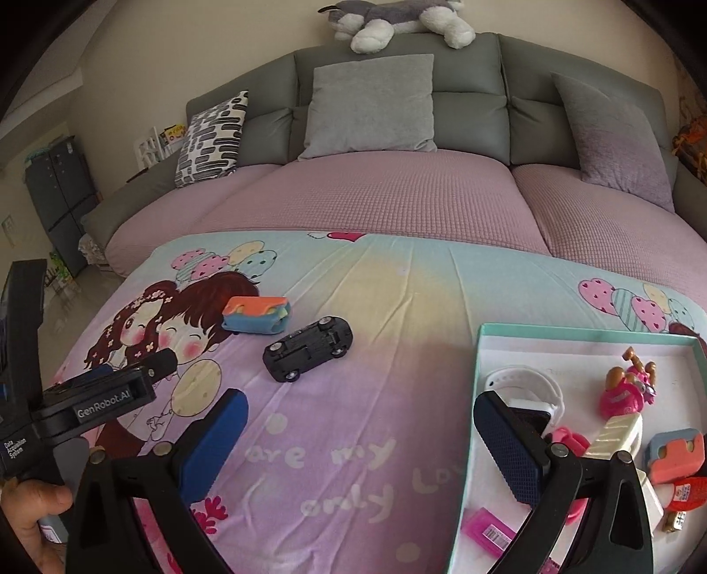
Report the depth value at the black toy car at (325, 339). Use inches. 8.4
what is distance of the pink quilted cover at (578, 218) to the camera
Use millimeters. 340
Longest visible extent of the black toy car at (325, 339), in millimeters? 74
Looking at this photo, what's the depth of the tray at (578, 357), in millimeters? 173
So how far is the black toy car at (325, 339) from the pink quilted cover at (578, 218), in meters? 0.470
